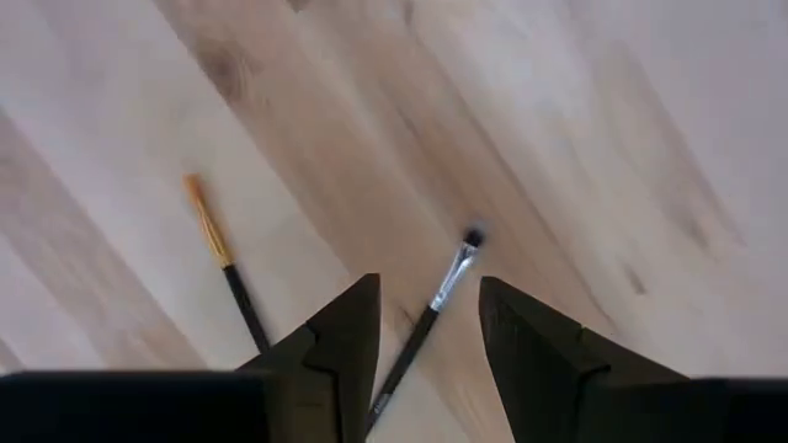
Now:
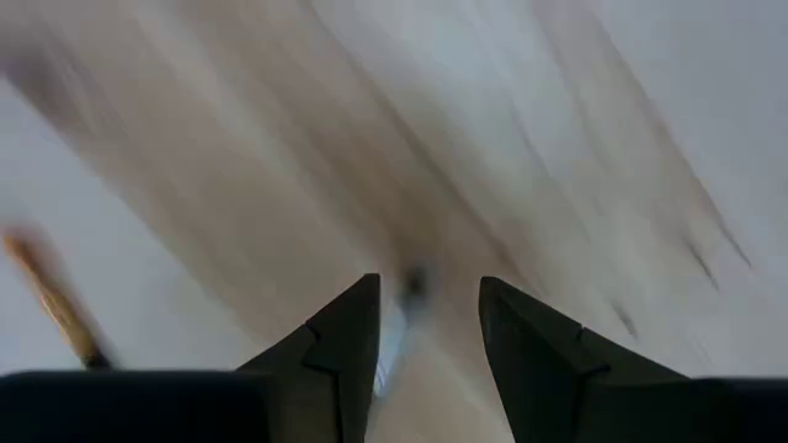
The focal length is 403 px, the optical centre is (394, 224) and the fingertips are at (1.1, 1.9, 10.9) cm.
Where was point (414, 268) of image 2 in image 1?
[470, 228]
